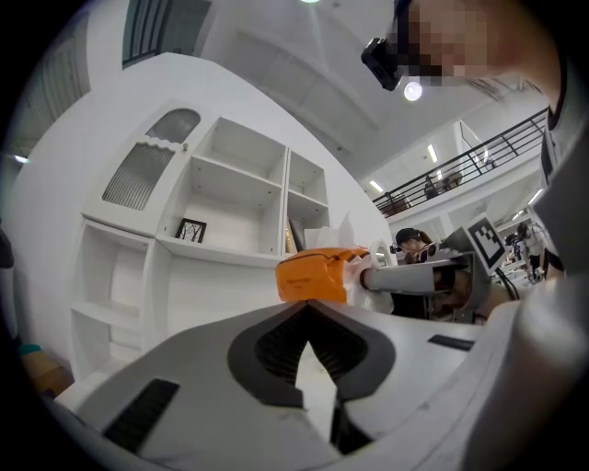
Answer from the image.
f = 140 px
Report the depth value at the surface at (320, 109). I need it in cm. 353.9 centimetres
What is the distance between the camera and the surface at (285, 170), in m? 0.649 metres
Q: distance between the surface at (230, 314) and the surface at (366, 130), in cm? 592.6 centimetres
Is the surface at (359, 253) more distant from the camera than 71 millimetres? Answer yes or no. Yes
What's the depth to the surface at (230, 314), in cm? 51.9 centimetres
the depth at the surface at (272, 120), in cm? 119.8 centimetres
